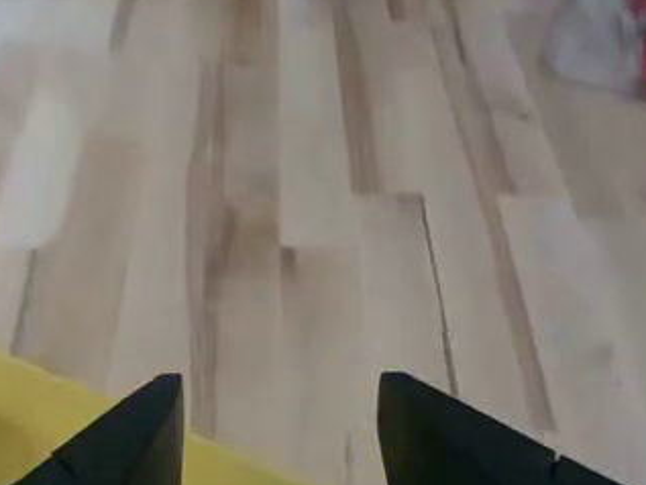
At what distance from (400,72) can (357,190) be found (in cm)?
12.5

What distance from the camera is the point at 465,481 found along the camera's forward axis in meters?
0.079

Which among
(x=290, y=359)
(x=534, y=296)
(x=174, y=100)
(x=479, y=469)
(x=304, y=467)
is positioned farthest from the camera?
(x=174, y=100)

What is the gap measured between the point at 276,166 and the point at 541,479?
370 millimetres

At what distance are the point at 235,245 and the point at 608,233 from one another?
21.8cm

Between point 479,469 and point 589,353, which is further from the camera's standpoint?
point 589,353

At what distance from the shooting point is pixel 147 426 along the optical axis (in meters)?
0.079

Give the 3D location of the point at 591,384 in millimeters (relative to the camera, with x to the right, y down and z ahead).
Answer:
(132, 71, 347)

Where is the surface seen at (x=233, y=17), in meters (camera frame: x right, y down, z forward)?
(-0.074, -0.180, 0.534)

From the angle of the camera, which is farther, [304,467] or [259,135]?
[259,135]

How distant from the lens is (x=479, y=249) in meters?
0.398

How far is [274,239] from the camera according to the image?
39.1 cm

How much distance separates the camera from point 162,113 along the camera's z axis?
18.02 inches

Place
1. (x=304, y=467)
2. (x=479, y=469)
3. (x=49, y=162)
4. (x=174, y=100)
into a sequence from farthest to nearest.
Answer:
1. (x=174, y=100)
2. (x=49, y=162)
3. (x=304, y=467)
4. (x=479, y=469)

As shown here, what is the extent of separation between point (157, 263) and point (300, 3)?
0.934ft

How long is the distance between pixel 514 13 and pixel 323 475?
0.412m

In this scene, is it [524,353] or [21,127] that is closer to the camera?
[524,353]

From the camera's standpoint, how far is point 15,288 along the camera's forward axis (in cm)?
35.5

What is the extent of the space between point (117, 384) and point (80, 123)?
0.682 ft

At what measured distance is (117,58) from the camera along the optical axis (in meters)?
0.494

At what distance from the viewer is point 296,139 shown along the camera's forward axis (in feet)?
1.468

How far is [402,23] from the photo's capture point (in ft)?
1.774

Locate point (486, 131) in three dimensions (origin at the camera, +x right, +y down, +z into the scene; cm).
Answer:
(10.6, -7.3, 46.4)
